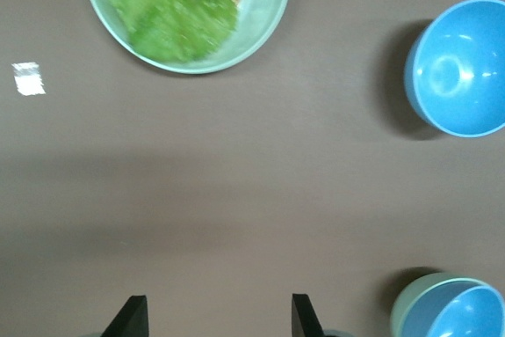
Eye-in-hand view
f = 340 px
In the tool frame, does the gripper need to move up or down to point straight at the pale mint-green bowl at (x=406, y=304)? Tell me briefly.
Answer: Move the gripper down.
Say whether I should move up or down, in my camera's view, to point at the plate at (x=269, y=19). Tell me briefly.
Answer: Shift up, then it points at the plate.
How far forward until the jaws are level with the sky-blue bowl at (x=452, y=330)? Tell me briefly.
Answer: Looks like 24.0 centimeters.
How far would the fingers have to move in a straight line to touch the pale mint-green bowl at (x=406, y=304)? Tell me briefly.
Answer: About 31.2 centimeters.
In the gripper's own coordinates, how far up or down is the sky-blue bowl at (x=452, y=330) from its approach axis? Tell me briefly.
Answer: You'd move 14.5 centimeters down.
